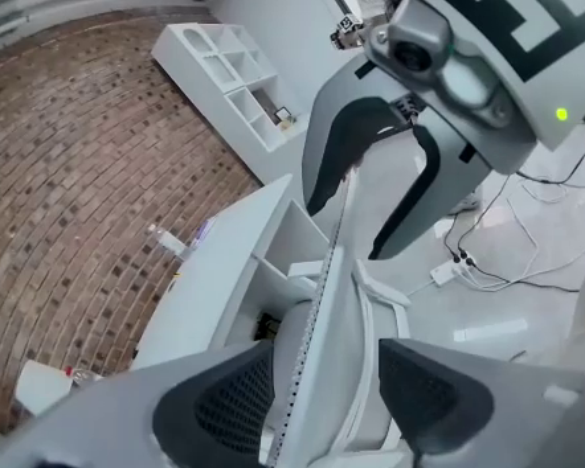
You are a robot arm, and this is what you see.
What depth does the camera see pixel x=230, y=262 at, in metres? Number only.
0.602

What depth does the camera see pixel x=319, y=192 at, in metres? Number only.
0.143

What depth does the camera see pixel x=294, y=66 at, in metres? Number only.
1.771

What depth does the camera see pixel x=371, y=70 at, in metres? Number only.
0.101

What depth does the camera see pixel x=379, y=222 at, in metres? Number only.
1.353

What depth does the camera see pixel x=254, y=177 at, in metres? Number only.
1.690

